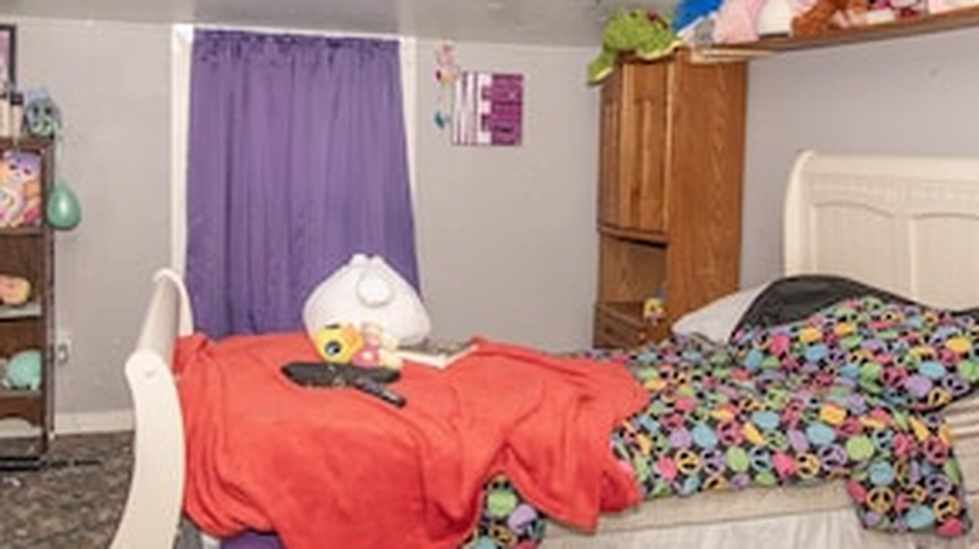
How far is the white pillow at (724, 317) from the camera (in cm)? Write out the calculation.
Endpoints: (671, 334), (765, 287)
True size ≈ 34.8 cm
Size in the image = √((765 - 671)² + (334 - 287)²) = 105 px
Focal length ≈ 1040 px
Depth = focal length × true size / size in the image = 1040 × 34.8 / 105 = 344.7 cm
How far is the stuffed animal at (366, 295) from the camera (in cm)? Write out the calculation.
Endpoints: (302, 316), (430, 316)
True size ≈ 35.7 cm
Size in the image = 430 - 302 = 128 px
Depth = focal length × true size / size in the image = 1040 × 35.7 / 128 = 290.1 cm
